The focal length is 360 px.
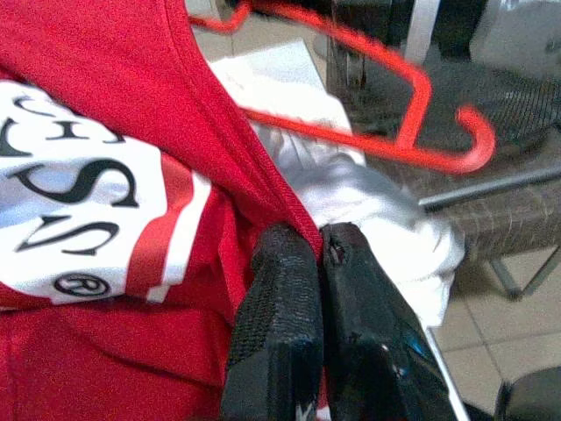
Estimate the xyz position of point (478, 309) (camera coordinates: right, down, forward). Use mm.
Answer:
(503, 251, 913)

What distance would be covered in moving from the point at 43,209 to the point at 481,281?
105.2cm

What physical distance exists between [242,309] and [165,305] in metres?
0.067

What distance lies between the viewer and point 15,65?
0.123m

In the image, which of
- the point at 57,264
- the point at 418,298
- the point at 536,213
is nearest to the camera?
the point at 57,264

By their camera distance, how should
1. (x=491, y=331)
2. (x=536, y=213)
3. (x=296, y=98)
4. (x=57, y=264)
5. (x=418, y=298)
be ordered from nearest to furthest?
(x=57, y=264)
(x=418, y=298)
(x=296, y=98)
(x=536, y=213)
(x=491, y=331)

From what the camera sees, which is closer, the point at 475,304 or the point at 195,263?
the point at 195,263

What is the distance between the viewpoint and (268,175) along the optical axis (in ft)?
0.294

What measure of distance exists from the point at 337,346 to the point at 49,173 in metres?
0.096

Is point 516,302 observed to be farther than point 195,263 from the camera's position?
Yes

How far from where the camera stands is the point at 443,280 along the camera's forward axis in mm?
243

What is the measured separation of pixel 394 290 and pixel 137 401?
0.334 ft

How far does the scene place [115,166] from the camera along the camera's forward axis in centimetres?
10.7

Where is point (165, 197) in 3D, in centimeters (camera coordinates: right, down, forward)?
(-3.6, -0.4, 11.0)

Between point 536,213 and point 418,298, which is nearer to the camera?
point 418,298

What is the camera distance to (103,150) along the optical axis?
106 millimetres

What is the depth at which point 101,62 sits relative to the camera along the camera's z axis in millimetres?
116

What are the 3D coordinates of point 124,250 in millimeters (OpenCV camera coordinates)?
(-47, 11, 105)

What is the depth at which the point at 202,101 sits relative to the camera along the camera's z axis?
9.7 centimetres

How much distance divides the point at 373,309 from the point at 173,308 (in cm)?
8.2

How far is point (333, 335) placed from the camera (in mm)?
66

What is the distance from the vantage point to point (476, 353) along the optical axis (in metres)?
0.861

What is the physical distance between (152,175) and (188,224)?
19 mm
